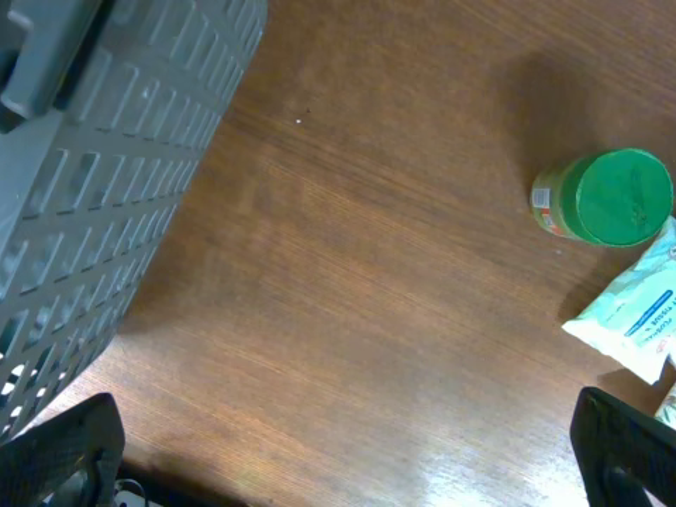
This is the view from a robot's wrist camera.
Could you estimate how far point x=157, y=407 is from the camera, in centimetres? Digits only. 41.6
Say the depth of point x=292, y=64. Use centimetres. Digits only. 37.3
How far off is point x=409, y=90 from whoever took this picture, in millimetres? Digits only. 373
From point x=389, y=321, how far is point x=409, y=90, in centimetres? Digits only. 19.5
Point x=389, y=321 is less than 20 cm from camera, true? no
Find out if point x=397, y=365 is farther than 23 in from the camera no
